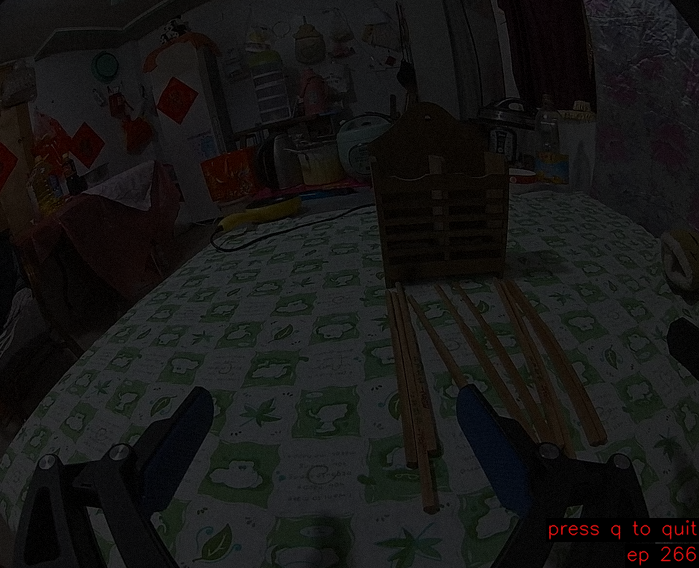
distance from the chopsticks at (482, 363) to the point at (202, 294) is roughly 34.5 centimetres
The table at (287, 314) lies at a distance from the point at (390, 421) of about 16.6 centimetres.
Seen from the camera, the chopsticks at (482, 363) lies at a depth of 20.1 centimetres.
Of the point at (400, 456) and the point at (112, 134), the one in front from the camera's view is the point at (400, 456).
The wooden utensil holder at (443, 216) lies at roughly 29.0 centimetres from the camera.
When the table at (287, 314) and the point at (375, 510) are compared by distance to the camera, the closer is the point at (375, 510).
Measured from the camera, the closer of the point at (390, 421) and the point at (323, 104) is the point at (390, 421).
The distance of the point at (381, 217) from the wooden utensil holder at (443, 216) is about 6.3 centimetres.
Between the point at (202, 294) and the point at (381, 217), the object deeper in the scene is the point at (202, 294).
